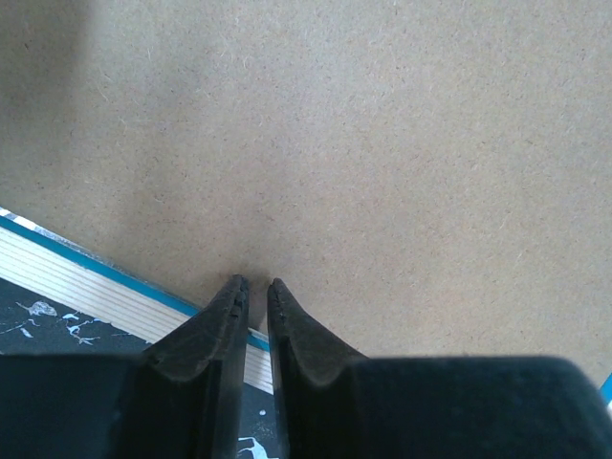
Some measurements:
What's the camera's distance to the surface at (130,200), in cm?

roughly 13.4 cm

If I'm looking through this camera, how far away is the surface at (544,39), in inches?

roughly 6.2 in

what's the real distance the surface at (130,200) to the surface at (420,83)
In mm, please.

roughly 108 mm

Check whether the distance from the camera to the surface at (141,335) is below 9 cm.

no

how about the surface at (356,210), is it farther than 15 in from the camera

no

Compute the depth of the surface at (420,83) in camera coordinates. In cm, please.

roughly 15.0 cm

